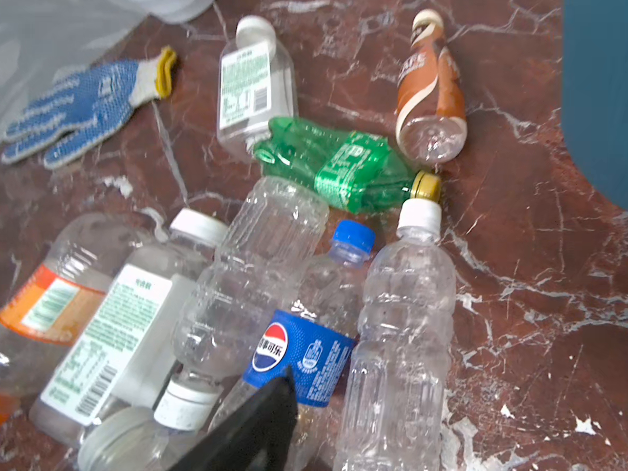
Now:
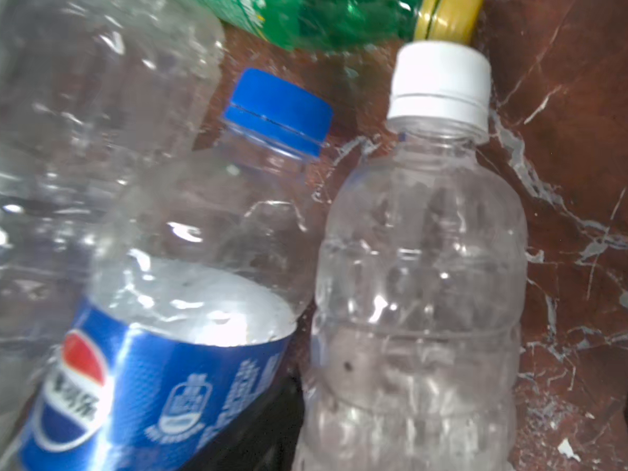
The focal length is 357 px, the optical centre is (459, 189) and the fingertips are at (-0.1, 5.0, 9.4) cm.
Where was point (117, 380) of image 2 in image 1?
[290, 338]
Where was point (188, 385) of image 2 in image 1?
[314, 345]
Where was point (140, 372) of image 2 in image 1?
[298, 335]
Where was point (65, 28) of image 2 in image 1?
[281, 212]
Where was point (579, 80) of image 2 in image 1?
[491, 210]
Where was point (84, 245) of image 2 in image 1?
[272, 299]
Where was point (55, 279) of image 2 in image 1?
[262, 312]
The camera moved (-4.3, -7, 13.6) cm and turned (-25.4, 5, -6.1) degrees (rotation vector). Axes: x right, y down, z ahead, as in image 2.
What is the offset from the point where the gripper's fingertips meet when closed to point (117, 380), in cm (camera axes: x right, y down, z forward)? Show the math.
Match in image 1: (290, 338)
Lens distortion: small
With the camera's turn undone = (290, 338) rotated by (25.4, -5, 6.1) degrees = (257, 155)
Shift in y = 155 − 380 = -225 px
Pixels from centre = 155 − 189 = -34 px
Depth = (focal length × move down − pixels from centre × move ahead) / shift = (357 × (-7) − (-34) × 13.6) / (-225) = (-2499 − (-462.4)) / (-225) = -2036.6 / (-225) = 9.1 cm
Right of the camera ≈ -8.7 cm
Down from the camera ≈ 4.6 cm
Offset = (right, down, depth) − fingertips = (-8.7, 4.6, 9.1) − (-0.1, 5.0, 9.4) = (-8.6, -0.4, -0.3) cm
Between the fingers? no
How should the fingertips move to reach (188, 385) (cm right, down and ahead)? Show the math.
Match in image 1: (314, 345)
Lens distortion: small
With the camera's turn undone = (314, 345) rotated by (25.4, -5, 6.1) degrees = (282, 164)
Shift in y = 164 − 385 = -221 px
Pixels from centre = 164 − 189 = -25 px
Depth = (focal length × move down − pixels from centre × move ahead) / shift = (357 × (-7) − (-25) × 13.6) / (-221) = (-2499 − (-340)) / (-221) = -2159 / (-221) = 9.8 cm
Right of the camera ≈ -7.4 cm
Down from the camera ≈ 5.0 cm
Offset = (right, down, depth) − fingertips = (-7.4, 5.0, 9.8) − (-0.1, 5.0, 9.4) = (-7.3, 0.0, 0.4) cm
Between the fingers? no
